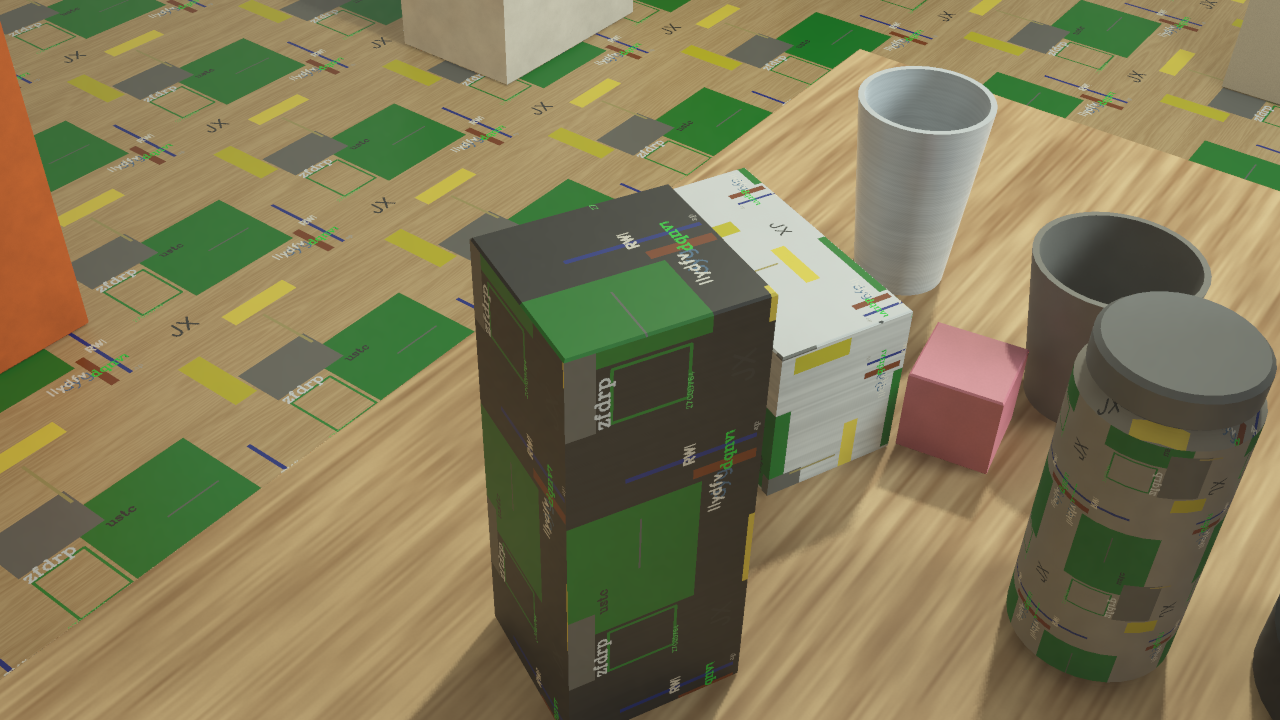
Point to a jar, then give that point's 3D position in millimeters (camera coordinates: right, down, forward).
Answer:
(1138, 482), at (165, 41, 461)

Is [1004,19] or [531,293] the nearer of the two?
[531,293]

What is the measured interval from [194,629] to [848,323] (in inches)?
11.31

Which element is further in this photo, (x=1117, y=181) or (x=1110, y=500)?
(x=1117, y=181)

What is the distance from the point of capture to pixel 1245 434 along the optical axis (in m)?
0.45

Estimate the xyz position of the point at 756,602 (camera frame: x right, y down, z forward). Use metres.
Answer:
(0.047, 0.097, 0.558)

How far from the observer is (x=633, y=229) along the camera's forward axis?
1.435ft

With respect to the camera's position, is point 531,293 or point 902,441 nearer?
point 531,293

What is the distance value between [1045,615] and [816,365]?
0.13m

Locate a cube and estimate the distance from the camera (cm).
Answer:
(961, 397), 59.8 cm

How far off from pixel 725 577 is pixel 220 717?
0.19 metres

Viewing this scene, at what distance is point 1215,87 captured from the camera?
2.38 meters

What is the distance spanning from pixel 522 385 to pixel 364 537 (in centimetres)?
18.4

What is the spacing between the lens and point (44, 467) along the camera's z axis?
5.293 feet

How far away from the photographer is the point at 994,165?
817 mm

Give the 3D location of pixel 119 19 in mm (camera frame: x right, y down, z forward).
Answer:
(-931, -609, 2484)

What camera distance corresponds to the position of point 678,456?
43.6 centimetres

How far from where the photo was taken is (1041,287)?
23.93 inches

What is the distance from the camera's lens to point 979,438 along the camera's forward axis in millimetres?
606
